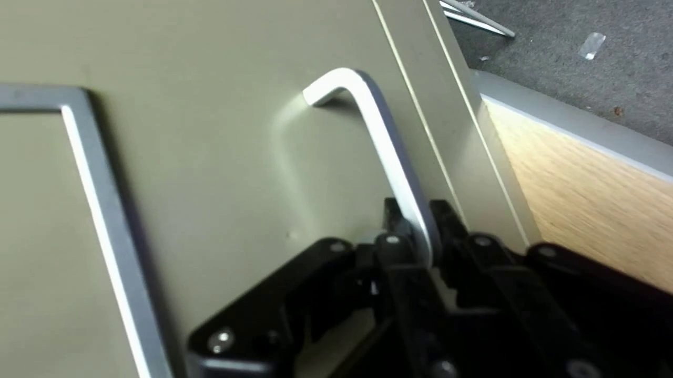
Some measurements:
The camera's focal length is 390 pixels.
Pixel (492,160) sits twelve inches from the camera.
Pixel (625,202) appears at a camera distance of eleven inches.
Checking pixel (245,206) against pixel (134,342), the farther from the camera turns out to be pixel (245,206).
The range from the camera to pixel (591,203) is twelve inches.
From the lens, pixel (224,222) is about five inches away.
The distance between the lens and pixel (13,51) is four inches.
